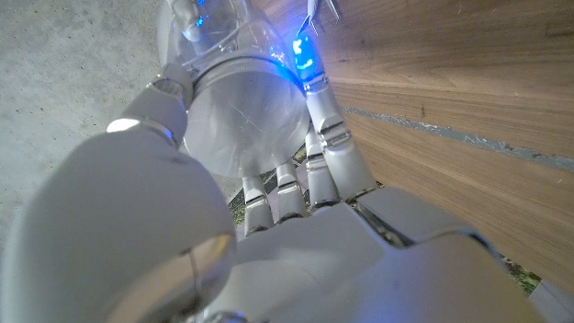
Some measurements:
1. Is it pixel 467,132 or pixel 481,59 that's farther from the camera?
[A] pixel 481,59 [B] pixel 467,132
[B] pixel 467,132
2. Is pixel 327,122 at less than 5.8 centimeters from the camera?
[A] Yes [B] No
[B] No
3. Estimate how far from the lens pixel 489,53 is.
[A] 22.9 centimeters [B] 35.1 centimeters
[A] 22.9 centimeters
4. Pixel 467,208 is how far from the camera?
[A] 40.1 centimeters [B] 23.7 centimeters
[A] 40.1 centimeters
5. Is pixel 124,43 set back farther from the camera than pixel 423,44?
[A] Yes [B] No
[A] Yes
